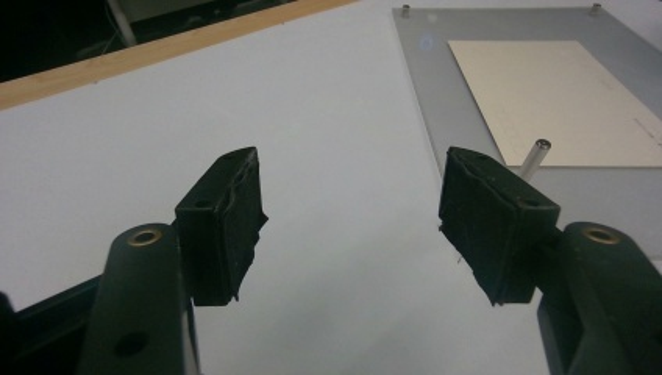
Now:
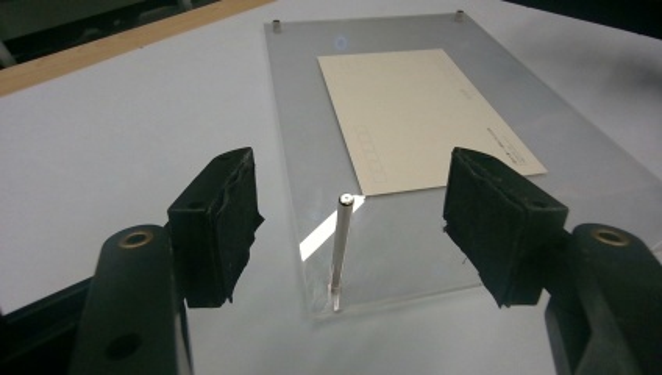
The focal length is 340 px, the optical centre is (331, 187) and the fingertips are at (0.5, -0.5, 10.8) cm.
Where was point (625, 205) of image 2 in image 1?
out of view
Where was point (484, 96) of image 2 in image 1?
[627, 87]
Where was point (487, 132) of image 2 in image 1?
[634, 122]
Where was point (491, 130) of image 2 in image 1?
[638, 121]
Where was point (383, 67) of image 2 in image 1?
[516, 55]
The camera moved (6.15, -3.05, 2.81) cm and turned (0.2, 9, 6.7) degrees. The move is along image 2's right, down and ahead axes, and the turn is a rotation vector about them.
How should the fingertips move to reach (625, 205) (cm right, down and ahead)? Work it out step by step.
In image 1: out of view, so can't triangulate
Depth by eye ≈ 22.1 cm
Right of the camera ≈ 19.3 cm
Down from the camera ≈ 1.2 cm
Offset = (right, down, depth) - fingertips = (19.3, 1.2, 22.1) - (0.5, -0.5, 10.8) = (18.8, 1.7, 11.3) cm
Between the fingers? no
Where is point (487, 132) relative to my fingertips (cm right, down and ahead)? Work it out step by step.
In image 1: (634, 122)
Lens distortion: small
With the camera's turn undone = (634, 122) rotated by (-0.2, -9, -6.7) degrees = (541, 102)
Disparity in x = 541 - 487 = 54 px
Pixels from centre = 541 - 331 = 210 px
Depth = (focal length * move right - pixels from centre * move ahead) / disparity = (340 * 6.15 - 210 * 2.81) / 54 = (2091 - 590.1) / 54 = 1500.9 / 54 = 27.8 cm
Right of the camera ≈ 12.9 cm
Down from the camera ≈ -4.6 cm
Offset = (right, down, depth) - fingertips = (12.9, -4.6, 27.8) - (0.5, -0.5, 10.8) = (12.4, -4.1, 17.0) cm
Between the fingers? no
